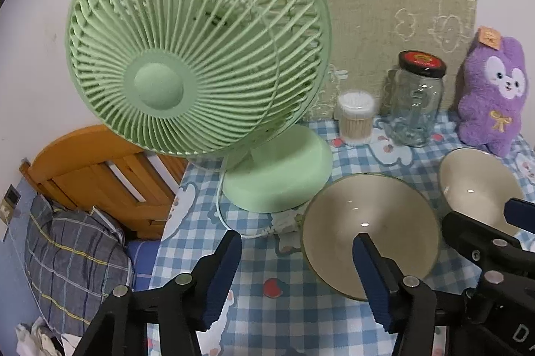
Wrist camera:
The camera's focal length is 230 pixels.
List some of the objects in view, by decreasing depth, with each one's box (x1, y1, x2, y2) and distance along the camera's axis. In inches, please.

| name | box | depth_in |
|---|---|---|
| glass jar | [389, 50, 446, 147] | 10.3 |
| beige bowl | [439, 148, 523, 236] | 9.0 |
| beige bowl | [302, 174, 441, 300] | 8.2 |

